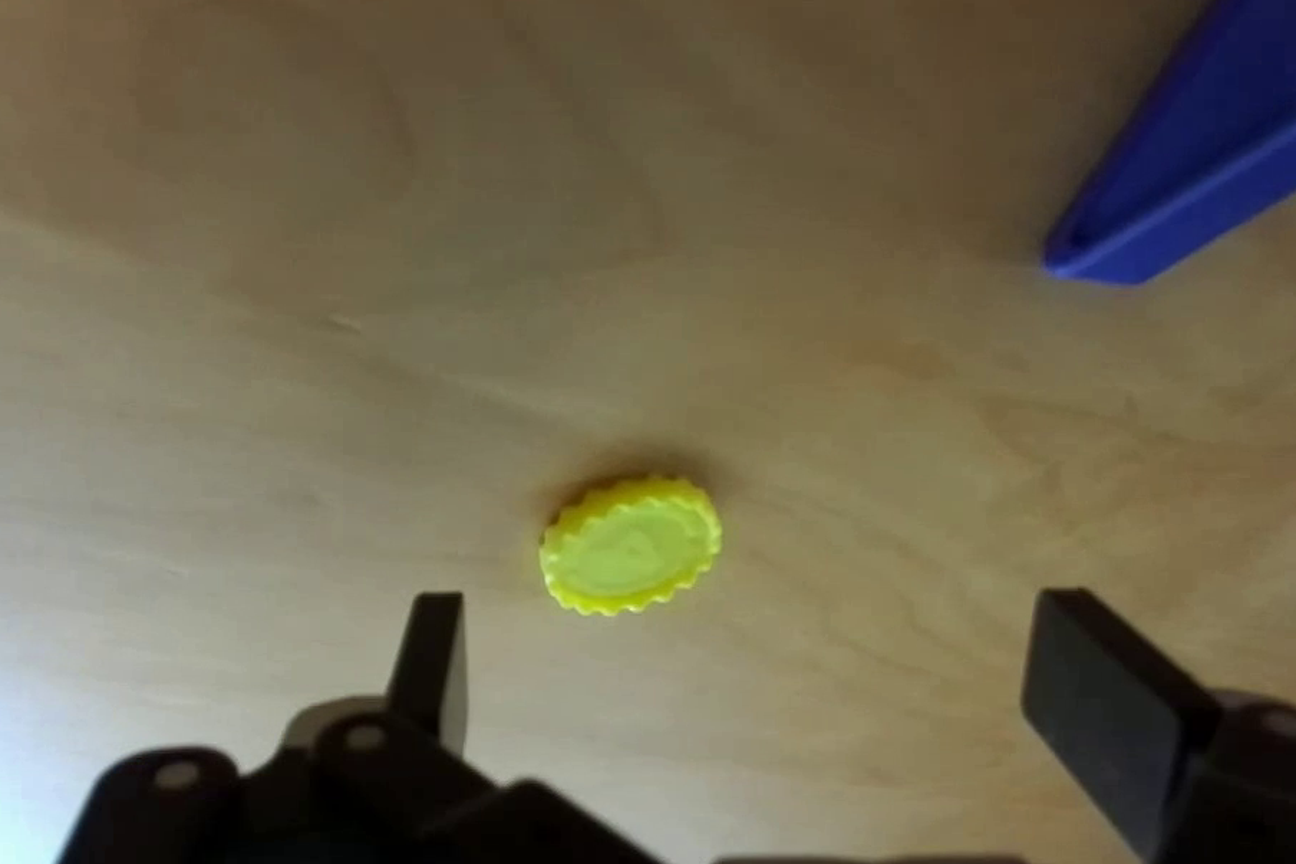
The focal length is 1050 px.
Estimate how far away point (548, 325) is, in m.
0.143
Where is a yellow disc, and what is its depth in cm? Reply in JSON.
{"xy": [630, 547], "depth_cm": 17.8}
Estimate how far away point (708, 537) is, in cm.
18.1
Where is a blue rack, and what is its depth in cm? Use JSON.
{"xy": [1253, 132], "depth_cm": 12.7}
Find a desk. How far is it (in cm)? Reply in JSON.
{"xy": [234, 447], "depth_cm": 14.6}
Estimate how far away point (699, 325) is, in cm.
15.0
